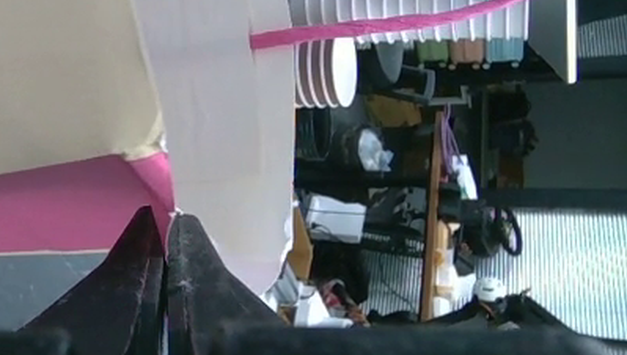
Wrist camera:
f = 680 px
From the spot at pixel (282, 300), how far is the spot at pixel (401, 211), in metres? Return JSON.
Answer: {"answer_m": 2.732}
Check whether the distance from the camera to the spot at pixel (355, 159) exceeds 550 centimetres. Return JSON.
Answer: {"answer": false}
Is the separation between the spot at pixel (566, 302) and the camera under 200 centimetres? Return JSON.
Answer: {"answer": false}
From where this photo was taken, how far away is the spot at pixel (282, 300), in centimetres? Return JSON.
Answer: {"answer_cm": 100.6}
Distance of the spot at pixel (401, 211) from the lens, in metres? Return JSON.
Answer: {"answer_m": 3.695}
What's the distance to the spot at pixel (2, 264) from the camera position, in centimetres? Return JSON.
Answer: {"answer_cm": 45.1}
